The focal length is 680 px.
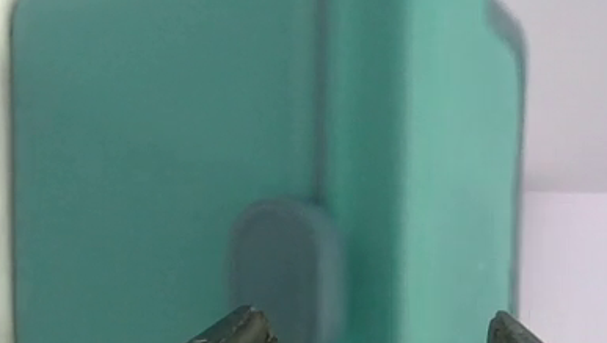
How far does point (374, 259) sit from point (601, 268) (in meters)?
0.88

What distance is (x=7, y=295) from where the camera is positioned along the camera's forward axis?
0.25 metres

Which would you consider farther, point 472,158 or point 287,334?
point 472,158

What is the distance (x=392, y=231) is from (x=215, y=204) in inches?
2.19

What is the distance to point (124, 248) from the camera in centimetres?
22.3

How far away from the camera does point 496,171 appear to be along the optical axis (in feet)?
0.83

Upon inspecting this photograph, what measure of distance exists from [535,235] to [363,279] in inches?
35.32

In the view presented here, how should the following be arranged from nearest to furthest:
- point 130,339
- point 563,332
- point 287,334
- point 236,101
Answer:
1. point 287,334
2. point 236,101
3. point 130,339
4. point 563,332

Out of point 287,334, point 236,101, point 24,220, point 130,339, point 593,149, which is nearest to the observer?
point 287,334

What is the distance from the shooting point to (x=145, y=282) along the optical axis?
0.719 ft

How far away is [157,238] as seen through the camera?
0.22 m

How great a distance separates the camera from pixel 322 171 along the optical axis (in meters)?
0.19

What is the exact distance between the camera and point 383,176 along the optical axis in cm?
18.0

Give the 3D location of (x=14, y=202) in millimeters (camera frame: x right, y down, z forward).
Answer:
(-99, 12, 253)

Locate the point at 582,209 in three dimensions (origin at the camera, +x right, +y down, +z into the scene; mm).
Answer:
(424, 55, 987)

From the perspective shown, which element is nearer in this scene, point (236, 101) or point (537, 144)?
point (236, 101)

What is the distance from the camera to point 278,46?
194 millimetres

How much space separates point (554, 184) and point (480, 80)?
81.9 cm

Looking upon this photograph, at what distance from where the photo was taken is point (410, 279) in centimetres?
18.1

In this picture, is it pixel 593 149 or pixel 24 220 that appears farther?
pixel 593 149

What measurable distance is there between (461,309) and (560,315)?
80.8 centimetres

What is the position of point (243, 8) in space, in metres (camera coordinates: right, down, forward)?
(-0.016, -0.045, 0.201)

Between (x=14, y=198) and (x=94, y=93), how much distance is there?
54mm
